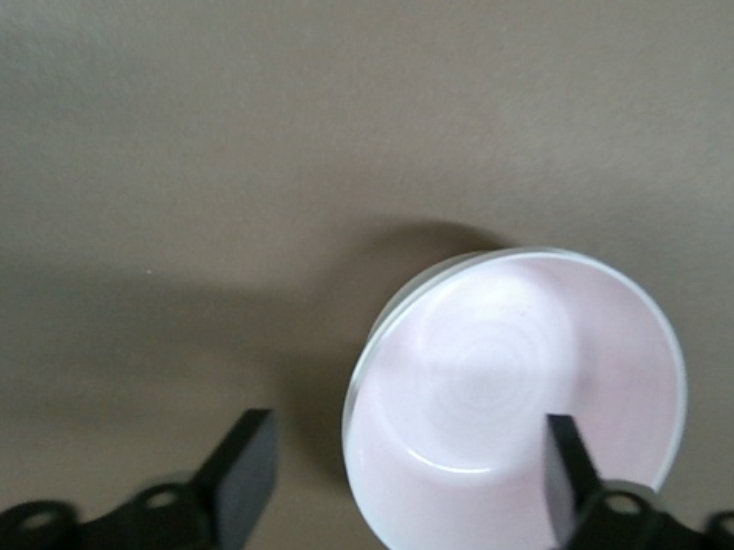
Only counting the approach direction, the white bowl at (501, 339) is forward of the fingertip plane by 57 millimeters.
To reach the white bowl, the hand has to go right.
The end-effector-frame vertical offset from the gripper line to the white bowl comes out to 19 millimeters up.
